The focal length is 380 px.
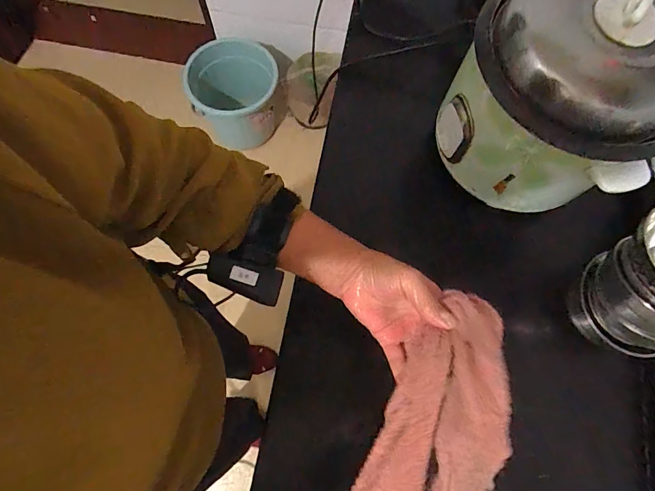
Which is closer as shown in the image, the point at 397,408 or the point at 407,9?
the point at 397,408

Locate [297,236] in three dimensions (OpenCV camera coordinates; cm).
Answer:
(-2.9, -0.8, 36.7)

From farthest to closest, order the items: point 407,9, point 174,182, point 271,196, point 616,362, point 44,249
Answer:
point 407,9 > point 616,362 > point 271,196 > point 174,182 > point 44,249

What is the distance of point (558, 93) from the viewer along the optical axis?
46.8 cm

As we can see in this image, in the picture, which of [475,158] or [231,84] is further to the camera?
[231,84]

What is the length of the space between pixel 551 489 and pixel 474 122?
616 mm

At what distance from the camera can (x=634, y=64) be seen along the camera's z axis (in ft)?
1.412

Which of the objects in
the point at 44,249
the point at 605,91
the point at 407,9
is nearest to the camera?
the point at 44,249

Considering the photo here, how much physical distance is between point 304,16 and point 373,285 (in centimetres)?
156.0

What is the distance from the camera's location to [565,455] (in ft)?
2.161

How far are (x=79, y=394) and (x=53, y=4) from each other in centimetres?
240.1

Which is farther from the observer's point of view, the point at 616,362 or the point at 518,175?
the point at 616,362

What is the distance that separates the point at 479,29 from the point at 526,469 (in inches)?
28.43

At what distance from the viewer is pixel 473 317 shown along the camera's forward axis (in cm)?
33.0

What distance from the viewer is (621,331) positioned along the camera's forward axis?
525mm

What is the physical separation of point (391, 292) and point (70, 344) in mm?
253

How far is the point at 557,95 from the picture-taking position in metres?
0.469

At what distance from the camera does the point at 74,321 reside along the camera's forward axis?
0.215m

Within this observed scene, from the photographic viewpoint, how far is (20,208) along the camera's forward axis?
17.5 centimetres

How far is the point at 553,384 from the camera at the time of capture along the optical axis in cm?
70.9

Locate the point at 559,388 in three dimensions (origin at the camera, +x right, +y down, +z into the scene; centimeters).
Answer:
(42.3, 26.0, 70.0)

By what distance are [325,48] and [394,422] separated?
133.1 cm

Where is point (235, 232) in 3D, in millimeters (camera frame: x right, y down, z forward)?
(-84, -12, 352)
